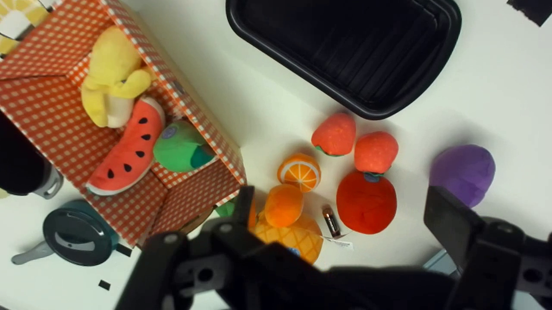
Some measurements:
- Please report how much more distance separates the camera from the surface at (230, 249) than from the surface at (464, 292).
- 2.8 centimetres
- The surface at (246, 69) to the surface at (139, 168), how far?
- 18.7 centimetres
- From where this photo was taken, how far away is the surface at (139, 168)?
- 39.8 centimetres
